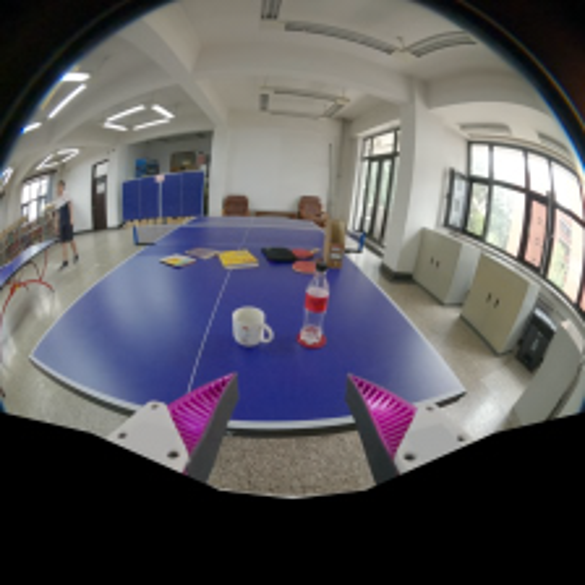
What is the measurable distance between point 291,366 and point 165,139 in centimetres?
1012.2

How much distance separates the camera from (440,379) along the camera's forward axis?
0.535 meters

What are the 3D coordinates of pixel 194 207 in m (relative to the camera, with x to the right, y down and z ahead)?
(-2.913, -2.492, 6.004)

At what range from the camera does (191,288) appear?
93.5 cm

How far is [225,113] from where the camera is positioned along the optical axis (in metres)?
4.628

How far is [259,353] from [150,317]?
438 millimetres

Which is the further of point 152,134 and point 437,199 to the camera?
point 152,134

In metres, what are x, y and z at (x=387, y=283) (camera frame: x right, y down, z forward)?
(1.456, -0.129, 3.303)

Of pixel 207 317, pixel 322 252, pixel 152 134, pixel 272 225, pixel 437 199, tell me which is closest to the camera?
pixel 207 317

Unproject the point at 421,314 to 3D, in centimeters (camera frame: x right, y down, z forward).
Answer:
(158.1, 28.1, 248.0)

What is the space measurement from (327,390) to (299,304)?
0.434 m

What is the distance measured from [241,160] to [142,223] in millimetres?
3770

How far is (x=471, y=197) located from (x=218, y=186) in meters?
6.275

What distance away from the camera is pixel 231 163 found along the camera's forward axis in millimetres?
5745

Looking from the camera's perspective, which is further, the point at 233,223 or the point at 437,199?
the point at 437,199

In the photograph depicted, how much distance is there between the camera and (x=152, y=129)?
4668 millimetres

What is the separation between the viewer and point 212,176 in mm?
5617

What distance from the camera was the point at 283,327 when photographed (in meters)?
0.743

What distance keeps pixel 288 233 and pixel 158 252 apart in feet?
3.806

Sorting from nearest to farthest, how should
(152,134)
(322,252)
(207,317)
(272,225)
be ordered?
(207,317)
(322,252)
(272,225)
(152,134)

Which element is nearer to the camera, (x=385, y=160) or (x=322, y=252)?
(x=322, y=252)

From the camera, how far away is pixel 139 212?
5829 mm

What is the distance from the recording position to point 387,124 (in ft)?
11.725
